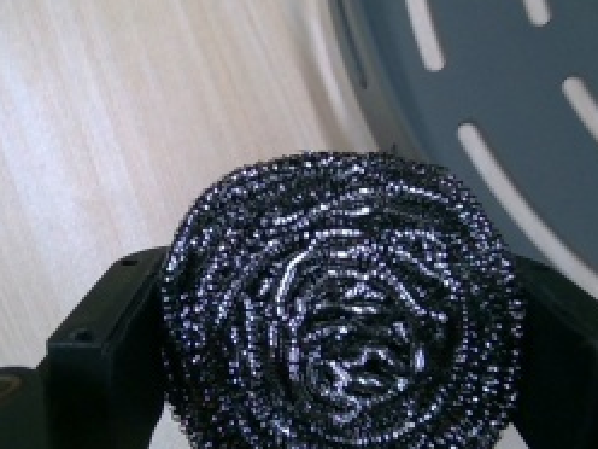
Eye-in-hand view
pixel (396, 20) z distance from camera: 191 mm
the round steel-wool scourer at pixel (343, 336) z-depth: 64 mm
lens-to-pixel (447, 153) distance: 189 mm
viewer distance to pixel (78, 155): 189 mm
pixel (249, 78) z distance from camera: 191 mm
